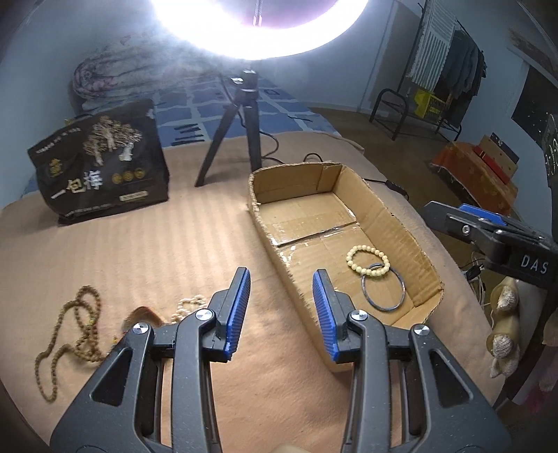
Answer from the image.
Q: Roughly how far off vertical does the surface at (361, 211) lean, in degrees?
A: 9°.
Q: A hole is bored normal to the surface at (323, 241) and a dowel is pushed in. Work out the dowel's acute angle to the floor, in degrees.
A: 85°.
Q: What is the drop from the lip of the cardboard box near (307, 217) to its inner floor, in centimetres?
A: 6 cm.
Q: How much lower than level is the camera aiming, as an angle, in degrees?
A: 49°.
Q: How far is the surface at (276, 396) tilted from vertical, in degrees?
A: 90°.
